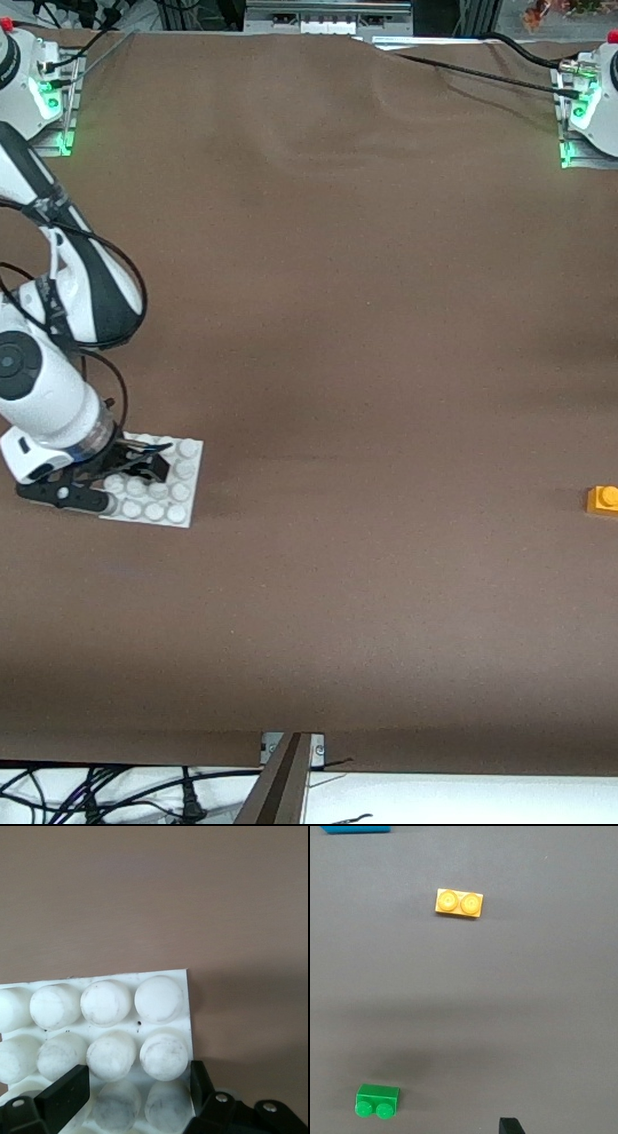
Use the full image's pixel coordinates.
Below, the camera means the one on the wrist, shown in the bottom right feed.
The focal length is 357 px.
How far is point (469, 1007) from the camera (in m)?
0.55
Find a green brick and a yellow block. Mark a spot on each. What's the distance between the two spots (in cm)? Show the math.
Green brick: pixel (377, 1100), depth ~ 54.6 cm
Yellow block: pixel (458, 904), depth ~ 48.3 cm
Offset across the image ~ 31.0 cm
Depth offset = 54.6 - 48.3 = 6.3 cm
Distance = sqrt(offset across the image**2 + depth offset**2) = sqrt(31.0**2 + 6.3**2) = 31.6 cm
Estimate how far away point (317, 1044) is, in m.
0.57
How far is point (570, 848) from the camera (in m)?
0.50
